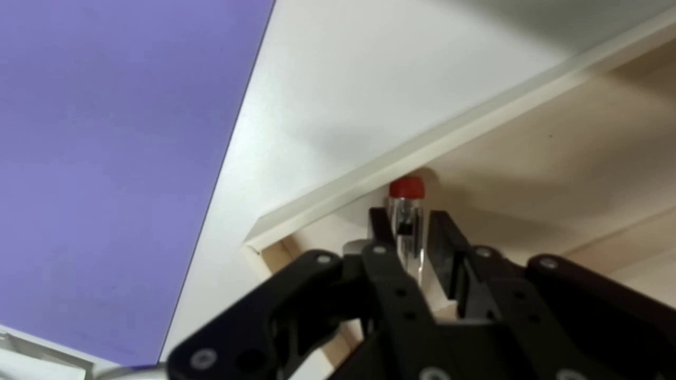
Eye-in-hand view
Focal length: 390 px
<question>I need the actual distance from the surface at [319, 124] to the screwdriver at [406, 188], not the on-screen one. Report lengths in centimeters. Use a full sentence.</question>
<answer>Going straight from the surface at [319, 124] to the screwdriver at [406, 188] covers 4.9 cm.</answer>
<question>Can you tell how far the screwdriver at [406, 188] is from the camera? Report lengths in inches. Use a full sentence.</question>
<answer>Along the camera's viewing axis, the screwdriver at [406, 188] is 6.8 in out.</answer>
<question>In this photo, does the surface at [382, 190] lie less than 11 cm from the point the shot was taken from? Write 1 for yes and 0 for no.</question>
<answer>0</answer>
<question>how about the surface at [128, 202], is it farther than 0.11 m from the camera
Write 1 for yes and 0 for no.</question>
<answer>1</answer>
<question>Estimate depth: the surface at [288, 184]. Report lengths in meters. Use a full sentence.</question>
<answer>Measured from the camera, the surface at [288, 184] is 0.185 m away.</answer>
